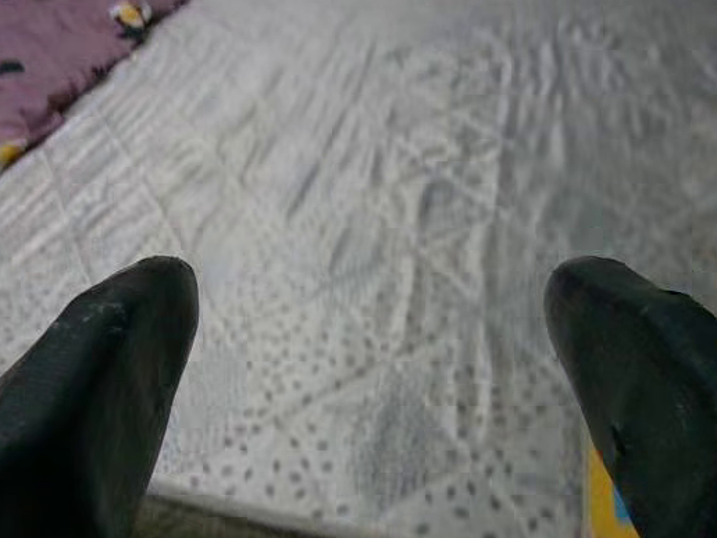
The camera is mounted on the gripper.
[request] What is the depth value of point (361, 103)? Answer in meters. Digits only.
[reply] 0.770
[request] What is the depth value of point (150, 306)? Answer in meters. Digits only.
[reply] 0.079
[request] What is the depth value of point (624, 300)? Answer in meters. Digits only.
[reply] 0.079
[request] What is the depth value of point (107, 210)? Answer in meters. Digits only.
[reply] 0.661
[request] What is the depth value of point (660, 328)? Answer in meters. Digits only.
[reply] 0.071
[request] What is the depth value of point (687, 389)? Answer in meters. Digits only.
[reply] 0.064
